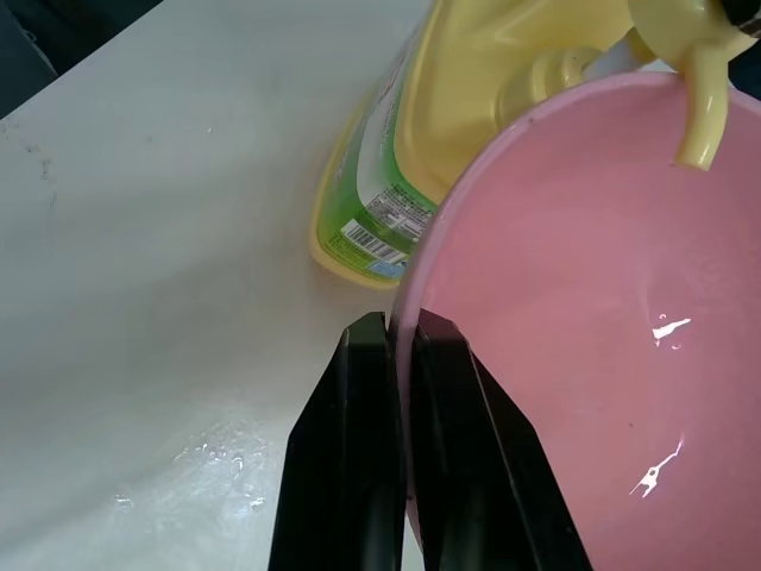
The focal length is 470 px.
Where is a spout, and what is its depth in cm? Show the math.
Location: (704, 68)
Edge pixels: (699, 168), (708, 41)
Size in the image = √((708 − 699)² + (168 − 41)²) = 127 px
Actual size ≈ 2.4 cm
Depth = focal length × actual size / size in the image = 470 × 2.4 / 127 = 8.9 cm
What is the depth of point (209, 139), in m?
0.290
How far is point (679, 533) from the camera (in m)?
0.139
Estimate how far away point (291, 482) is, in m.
0.061
